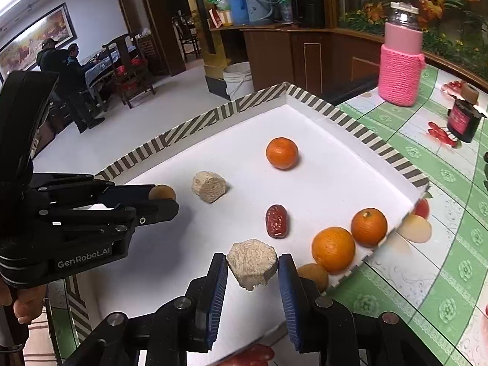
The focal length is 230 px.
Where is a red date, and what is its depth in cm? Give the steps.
Pixel: (276, 216)
Edges: (276, 204), (277, 238)
Size in the image = √((277 − 276)² + (238 − 204)²) = 34 px
Real size ≈ 2.8 cm
Depth = focal length × real size / size in the image = 230 × 2.8 / 34 = 18.9 cm
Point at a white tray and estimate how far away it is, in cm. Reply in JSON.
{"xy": [347, 170], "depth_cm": 22.0}
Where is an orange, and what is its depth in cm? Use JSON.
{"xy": [333, 244], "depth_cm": 14.7}
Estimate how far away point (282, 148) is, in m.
0.213
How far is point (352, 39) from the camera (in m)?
0.893
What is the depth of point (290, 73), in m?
1.240
